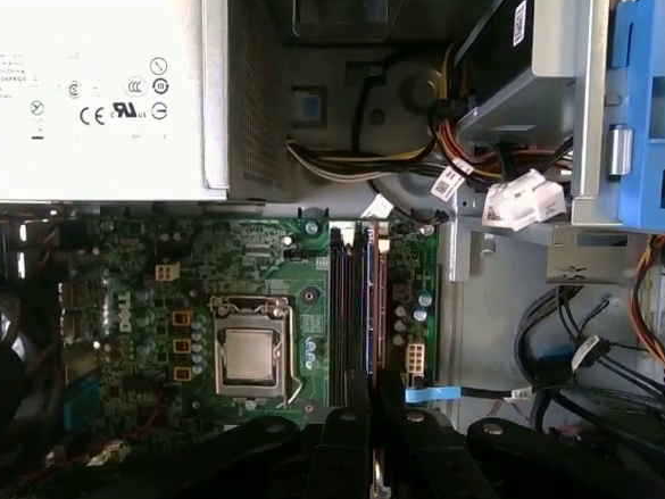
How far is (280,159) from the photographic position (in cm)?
23.9

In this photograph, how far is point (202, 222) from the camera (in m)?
0.286

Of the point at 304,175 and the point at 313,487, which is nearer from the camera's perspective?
the point at 313,487

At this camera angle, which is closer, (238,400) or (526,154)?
(526,154)

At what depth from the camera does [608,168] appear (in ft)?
0.431

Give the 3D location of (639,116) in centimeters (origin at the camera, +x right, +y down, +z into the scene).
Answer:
(8.6, -3.7, 12.4)

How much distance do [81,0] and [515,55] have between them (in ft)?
0.454

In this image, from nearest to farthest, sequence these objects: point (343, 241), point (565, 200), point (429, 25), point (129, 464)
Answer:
point (565, 200) → point (429, 25) → point (343, 241) → point (129, 464)

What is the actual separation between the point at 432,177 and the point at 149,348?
8.46 inches

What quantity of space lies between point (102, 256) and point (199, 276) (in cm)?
6.4

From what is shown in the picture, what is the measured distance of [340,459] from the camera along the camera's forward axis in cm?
9.1

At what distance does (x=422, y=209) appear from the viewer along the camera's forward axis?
288 millimetres

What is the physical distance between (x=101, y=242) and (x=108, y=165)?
0.555 ft

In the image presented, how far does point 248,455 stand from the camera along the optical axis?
9.6 cm

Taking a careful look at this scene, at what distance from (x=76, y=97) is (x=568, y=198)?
169 mm

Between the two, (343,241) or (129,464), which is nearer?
(343,241)

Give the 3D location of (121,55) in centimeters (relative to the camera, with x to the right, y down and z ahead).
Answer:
(-6.5, -6.0, 13.7)

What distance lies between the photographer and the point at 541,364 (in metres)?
0.293

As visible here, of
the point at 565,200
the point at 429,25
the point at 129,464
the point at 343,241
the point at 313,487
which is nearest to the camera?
the point at 313,487

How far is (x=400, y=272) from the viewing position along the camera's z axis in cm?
28.3

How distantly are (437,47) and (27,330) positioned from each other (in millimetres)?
275

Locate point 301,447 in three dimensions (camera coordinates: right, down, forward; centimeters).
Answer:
(-0.7, 4.8, 11.0)

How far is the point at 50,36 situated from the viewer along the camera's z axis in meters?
0.138
